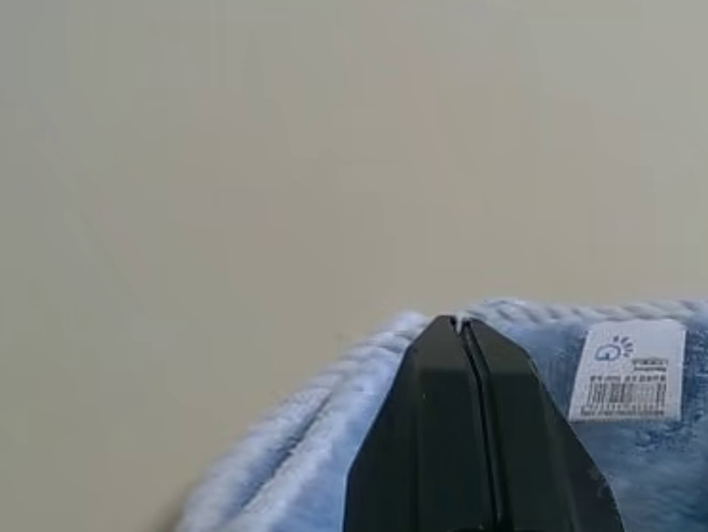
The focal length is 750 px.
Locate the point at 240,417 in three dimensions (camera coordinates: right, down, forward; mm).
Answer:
(-33, 44, 218)

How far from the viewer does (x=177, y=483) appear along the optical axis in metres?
0.203

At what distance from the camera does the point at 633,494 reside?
7.25 inches

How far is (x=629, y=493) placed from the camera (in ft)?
0.605

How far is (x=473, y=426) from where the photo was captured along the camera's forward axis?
0.303ft

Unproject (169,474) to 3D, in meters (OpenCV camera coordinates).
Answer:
(-0.050, 0.057, 0.205)

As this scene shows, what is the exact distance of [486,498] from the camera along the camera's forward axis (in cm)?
8.3

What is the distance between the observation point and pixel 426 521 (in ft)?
0.264

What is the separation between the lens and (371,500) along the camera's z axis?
91 millimetres

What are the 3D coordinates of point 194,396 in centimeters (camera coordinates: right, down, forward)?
(-4.7, 3.9, 22.2)

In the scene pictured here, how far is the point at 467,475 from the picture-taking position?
8.6 cm

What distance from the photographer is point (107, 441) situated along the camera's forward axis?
210 mm
